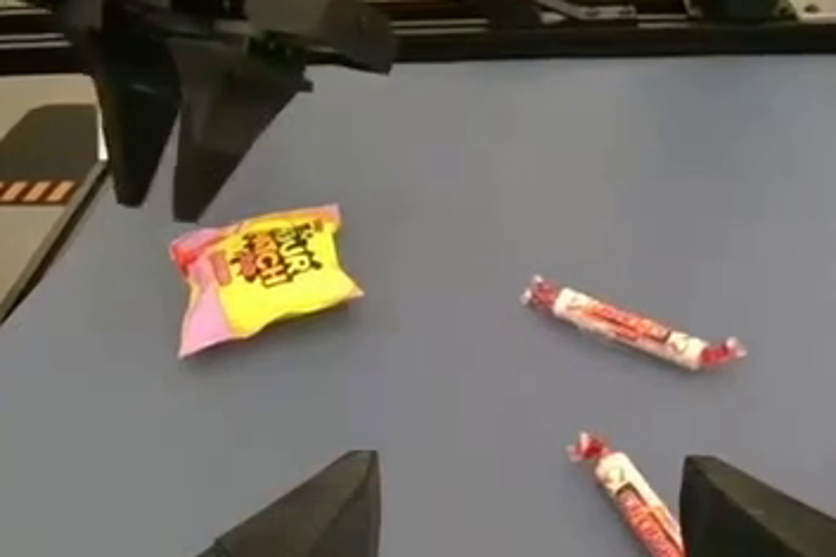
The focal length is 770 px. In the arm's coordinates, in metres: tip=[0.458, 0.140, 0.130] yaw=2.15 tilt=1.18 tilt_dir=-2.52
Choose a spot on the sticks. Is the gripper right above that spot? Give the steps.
Sticks: pixel (635, 328)
Spot straight below the gripper: below the picture
Error right in the picture ≈ 0.042 m
Error up in the picture ≈ 0.158 m
Picture right, in the arm's axes = (cos(yaw), sin(yaw)) = (cos(2.15), sin(2.15)) = (-0.547, 0.837)
Picture up, in the arm's axes = (-sin(yaw), cos(yaw)) = (-0.837, -0.547)
Move = error right × picture right + error up × picture up = 0.042 × (-0.547, 0.837) + 0.158 × (-0.837, -0.547) = (-0.155, -0.051) m
New position = tip + move = (0.458, 0.140) + (-0.155, -0.051) = (0.303, 0.089) m
Distance to move = √((-0.155)² + (-0.051)²) = 0.163 m
Lined up (within 0.02 m)? 0.163 ≥ 0.02, so no
